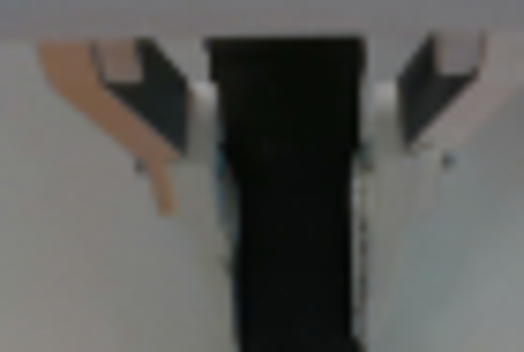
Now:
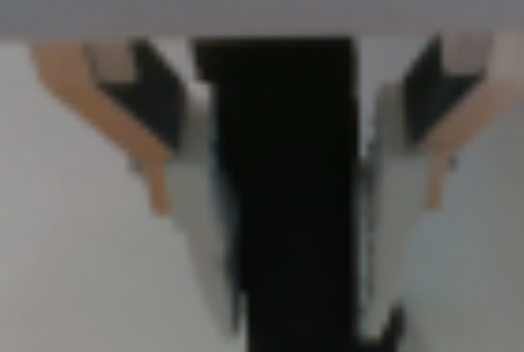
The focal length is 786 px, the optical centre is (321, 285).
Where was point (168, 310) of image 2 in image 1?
out of view
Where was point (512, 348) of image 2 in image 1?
out of view
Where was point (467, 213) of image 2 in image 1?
out of view
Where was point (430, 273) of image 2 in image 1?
out of view
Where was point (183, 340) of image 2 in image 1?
out of view
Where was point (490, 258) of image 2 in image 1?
out of view
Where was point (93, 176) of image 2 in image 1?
out of view
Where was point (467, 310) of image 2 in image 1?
out of view
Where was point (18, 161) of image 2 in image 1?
out of view
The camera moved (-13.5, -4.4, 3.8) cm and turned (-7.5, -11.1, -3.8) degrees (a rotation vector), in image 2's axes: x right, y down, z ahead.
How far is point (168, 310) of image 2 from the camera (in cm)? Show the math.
Same point in image 1: out of view, so can't triangulate
Depth by eye ~ 31.4 cm
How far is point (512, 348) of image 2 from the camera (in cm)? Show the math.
Same point in image 1: out of view, so can't triangulate
Depth by eye ~ 26.3 cm
